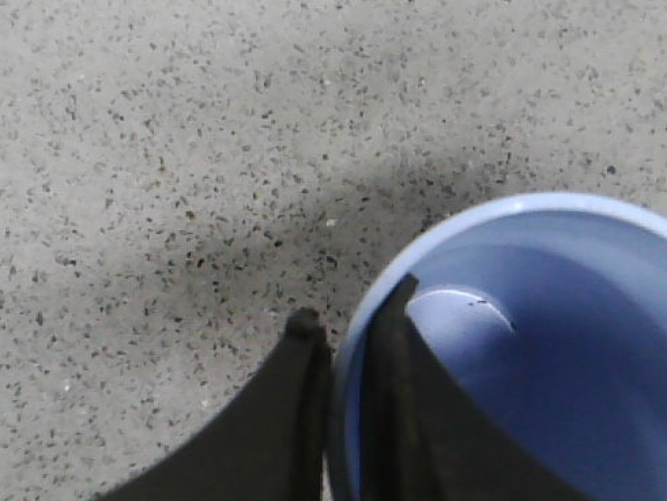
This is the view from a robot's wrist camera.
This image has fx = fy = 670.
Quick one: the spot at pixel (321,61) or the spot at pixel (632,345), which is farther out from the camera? The spot at pixel (321,61).
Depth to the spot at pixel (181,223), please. 220 mm.
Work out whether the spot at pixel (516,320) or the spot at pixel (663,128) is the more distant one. The spot at pixel (663,128).
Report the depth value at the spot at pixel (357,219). 219 mm.
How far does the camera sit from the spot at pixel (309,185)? 220 mm.
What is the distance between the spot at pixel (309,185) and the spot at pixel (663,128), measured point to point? 120 mm.
